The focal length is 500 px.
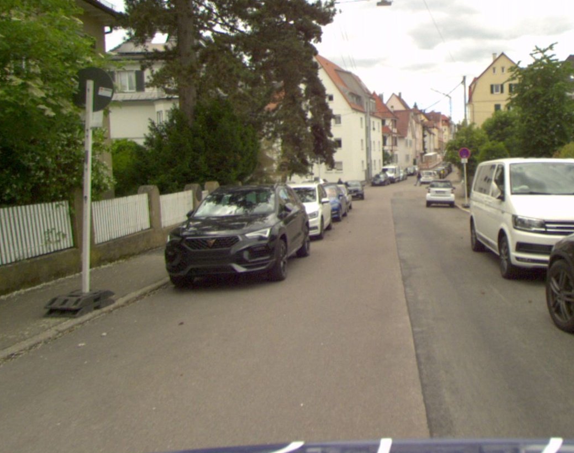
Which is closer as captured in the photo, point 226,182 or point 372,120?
point 226,182

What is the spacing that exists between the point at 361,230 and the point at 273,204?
23.3 feet

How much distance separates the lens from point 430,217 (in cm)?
2097

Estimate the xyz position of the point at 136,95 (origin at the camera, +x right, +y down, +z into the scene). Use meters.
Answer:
(-10.30, -9.65, 38.84)

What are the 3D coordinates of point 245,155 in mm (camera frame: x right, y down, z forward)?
(-1263, -2589, 18636)

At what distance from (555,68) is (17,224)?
4019 cm

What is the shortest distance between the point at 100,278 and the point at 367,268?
488cm

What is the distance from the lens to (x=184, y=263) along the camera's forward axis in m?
7.93

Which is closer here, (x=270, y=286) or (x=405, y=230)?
(x=270, y=286)

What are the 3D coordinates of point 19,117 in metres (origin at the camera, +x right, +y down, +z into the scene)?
(-2.92, -1.27, 6.38)

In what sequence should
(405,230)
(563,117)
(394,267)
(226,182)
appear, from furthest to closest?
(563,117)
(226,182)
(405,230)
(394,267)

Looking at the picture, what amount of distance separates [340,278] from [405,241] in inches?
199

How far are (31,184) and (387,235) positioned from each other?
935cm

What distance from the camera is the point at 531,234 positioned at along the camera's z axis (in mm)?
6700

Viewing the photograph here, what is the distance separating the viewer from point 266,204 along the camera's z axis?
10.1 metres

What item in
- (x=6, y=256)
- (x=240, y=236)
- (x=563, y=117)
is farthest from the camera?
(x=563, y=117)

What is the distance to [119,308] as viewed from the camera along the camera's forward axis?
313 inches

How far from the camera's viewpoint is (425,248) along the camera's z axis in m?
12.0

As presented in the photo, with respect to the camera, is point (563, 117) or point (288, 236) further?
point (563, 117)

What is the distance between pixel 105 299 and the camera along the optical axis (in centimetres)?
853

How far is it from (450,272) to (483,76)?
71616 mm

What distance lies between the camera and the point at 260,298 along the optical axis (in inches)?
314

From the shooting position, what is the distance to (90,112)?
23.3 ft
